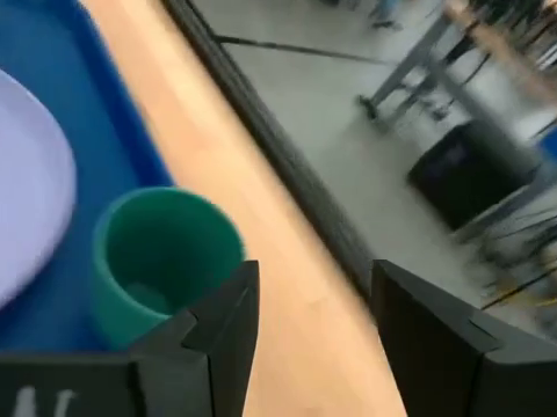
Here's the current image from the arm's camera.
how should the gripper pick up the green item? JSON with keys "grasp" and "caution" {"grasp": "pinch the rim with one finger inside and one outside, or close around the sides if the jaws open wide enough", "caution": "use light force, keep it upright and avoid bumping the tray edge"}
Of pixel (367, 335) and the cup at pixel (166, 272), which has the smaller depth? cup at pixel (166, 272)
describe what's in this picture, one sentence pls A gripper's two dark fingers are over a wooden tabletop next to a blue tray holding a green cup and a pale round plate-like item, with a blurry grey floor and some equipment in the background.
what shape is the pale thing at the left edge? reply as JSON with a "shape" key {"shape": "round, partly cut off by the frame"}
